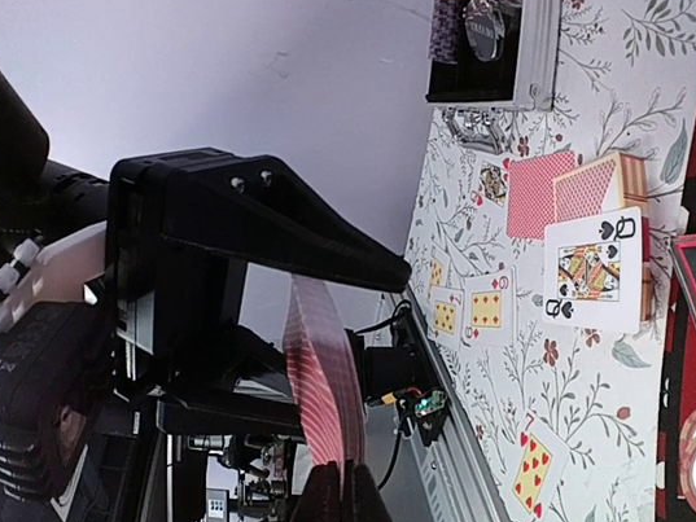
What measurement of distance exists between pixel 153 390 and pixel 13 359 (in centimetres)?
8.9

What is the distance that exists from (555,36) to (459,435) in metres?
0.370

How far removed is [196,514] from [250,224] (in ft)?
3.535

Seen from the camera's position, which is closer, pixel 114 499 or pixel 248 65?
pixel 248 65

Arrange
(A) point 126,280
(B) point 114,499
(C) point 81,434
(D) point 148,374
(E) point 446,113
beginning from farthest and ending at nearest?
(B) point 114,499
(E) point 446,113
(D) point 148,374
(A) point 126,280
(C) point 81,434

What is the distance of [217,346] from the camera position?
18.8 centimetres

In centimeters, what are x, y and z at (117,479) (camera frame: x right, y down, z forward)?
(-269.1, 259.0, 427.4)

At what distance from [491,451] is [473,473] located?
46mm

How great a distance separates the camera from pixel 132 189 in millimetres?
131

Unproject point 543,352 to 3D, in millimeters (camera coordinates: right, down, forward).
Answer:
(141, 66, 293)

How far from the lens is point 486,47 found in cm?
35.7

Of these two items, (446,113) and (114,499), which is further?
(114,499)

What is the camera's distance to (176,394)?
0.154 meters

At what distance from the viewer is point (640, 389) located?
196 mm

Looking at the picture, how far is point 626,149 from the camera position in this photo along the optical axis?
21.7 cm

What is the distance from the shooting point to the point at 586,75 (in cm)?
24.9

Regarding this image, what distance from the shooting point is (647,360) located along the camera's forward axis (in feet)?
0.638

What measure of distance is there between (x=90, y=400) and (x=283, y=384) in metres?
0.089

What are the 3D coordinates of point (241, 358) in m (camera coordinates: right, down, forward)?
(-0.046, 0.043, 0.187)

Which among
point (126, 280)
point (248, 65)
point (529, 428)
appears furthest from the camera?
point (248, 65)

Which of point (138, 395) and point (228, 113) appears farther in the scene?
point (228, 113)

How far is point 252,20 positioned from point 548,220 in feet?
1.465

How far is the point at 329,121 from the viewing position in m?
0.597
